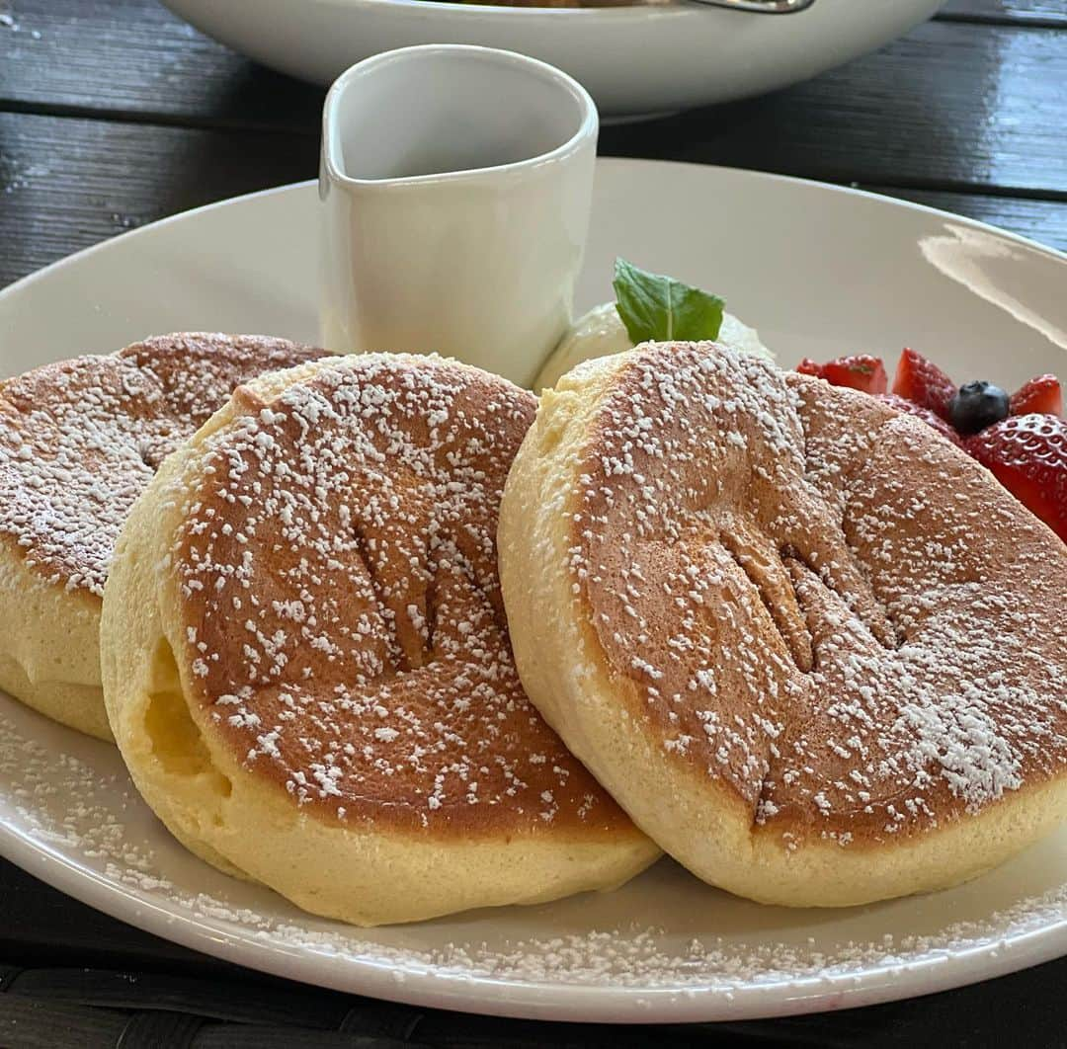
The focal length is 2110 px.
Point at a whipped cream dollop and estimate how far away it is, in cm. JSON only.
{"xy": [616, 341], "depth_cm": 49.1}
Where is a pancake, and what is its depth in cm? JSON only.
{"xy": [349, 653], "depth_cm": 37.7}
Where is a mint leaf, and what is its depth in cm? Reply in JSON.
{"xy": [664, 306], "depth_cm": 47.4}
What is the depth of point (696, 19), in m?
0.587
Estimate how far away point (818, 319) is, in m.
0.540
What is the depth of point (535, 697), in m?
0.379
